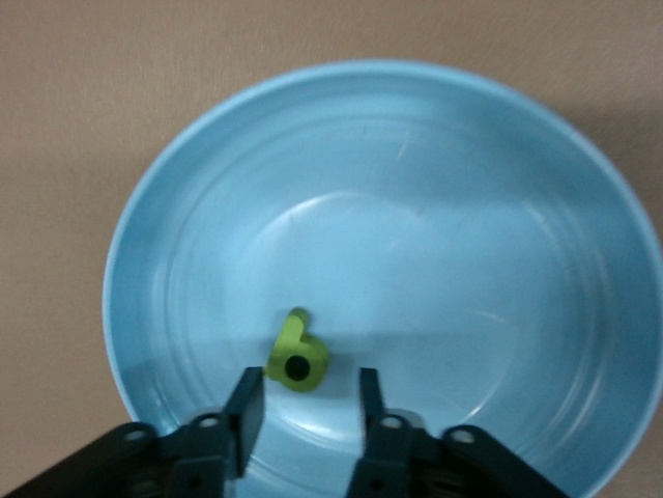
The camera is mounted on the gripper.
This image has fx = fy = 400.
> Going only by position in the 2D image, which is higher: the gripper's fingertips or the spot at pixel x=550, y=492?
the gripper's fingertips
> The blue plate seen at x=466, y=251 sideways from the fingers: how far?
right by 6.0 centimeters
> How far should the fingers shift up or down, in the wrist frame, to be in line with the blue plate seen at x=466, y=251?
up by 6.4 centimeters
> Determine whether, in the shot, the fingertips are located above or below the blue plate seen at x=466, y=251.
below
